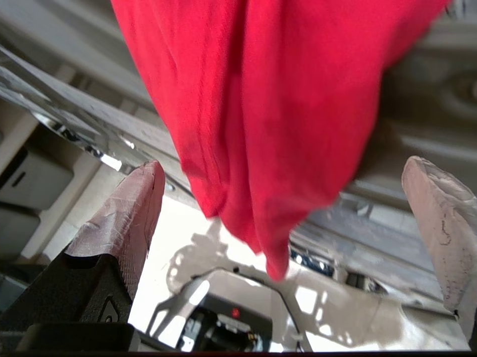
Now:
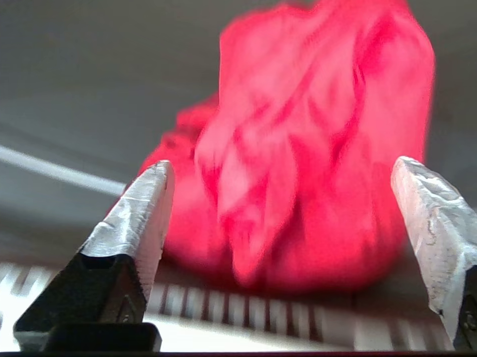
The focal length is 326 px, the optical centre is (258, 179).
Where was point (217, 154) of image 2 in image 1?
moved
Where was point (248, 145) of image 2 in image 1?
moved
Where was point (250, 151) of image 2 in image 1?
moved
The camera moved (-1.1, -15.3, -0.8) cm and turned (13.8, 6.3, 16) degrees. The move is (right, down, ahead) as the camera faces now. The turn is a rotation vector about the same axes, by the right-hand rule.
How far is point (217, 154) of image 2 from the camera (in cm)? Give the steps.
In image 1: it moved, so can't triangulate
Estimated depth ≈ 15.0 cm
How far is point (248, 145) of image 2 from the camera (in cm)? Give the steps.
In image 1: it moved, so can't triangulate
Estimated depth ≈ 14.5 cm
